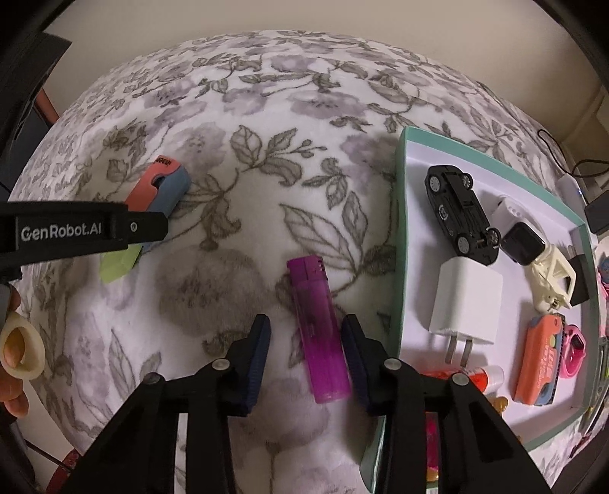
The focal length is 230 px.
viewer distance to the point at x=501, y=288: 99 millimetres
extra camera distance the point at x=120, y=186 compared to the point at x=273, y=390: 46 millimetres
farther item, the point at x=230, y=182 vs the purple lighter seen at x=318, y=331: The point at x=230, y=182
the point at x=178, y=243 range from camera: 139 millimetres
the point at x=247, y=428 camera range: 103 millimetres
